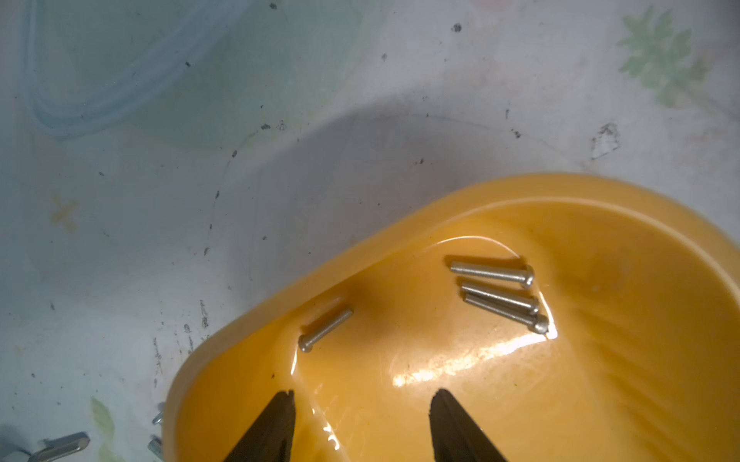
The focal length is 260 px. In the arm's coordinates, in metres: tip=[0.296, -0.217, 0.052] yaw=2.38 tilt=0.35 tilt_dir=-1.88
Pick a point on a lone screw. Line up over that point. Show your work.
Lone screw: pixel (324, 330)
Where the gripper would land: (373, 340)
Error right in the image: about -0.025 m
Error up in the image: about 0.004 m
Image right, in the arm's axes = (cos(yaw), sin(yaw)) = (cos(2.38), sin(2.38)) = (-0.724, 0.690)
Image up, in the arm's axes = (-sin(yaw), cos(yaw)) = (-0.690, -0.724)
Move = error right * image right + error up * image up = -0.025 * (-0.724, 0.690) + 0.004 * (-0.690, -0.724) = (0.015, -0.020) m
Goal = tip + move = (0.296, -0.217) + (0.015, -0.020) = (0.311, -0.237) m
Length of the move = sqrt(0.015^2 + (-0.020)^2) = 0.025 m
Lined up before the move (within 0.02 m)? 0.025 >= 0.02, so no
